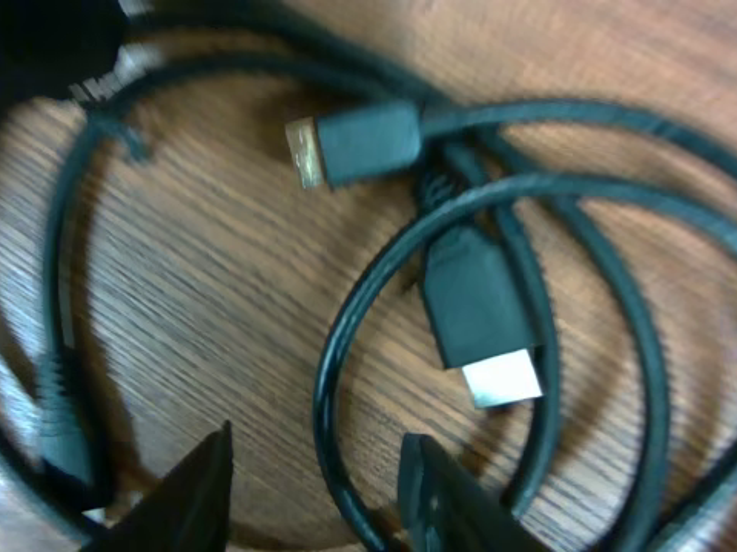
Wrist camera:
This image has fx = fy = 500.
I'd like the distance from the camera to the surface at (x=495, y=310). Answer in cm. Depth: 10.8 cm.
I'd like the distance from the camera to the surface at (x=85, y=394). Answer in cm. Depth: 11.6 cm.
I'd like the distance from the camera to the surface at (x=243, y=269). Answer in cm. Depth: 11.8 cm.
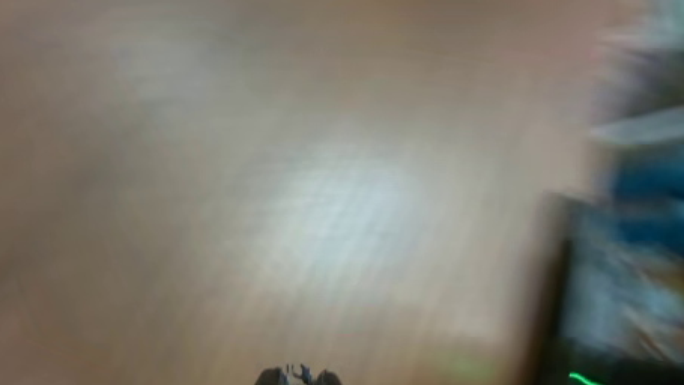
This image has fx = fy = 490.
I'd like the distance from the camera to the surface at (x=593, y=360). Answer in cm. Depth: 28.9 cm.
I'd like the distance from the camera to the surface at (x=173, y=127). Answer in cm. Depth: 14.9 cm.
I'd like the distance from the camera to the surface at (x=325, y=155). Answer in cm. Depth: 19.5 cm.
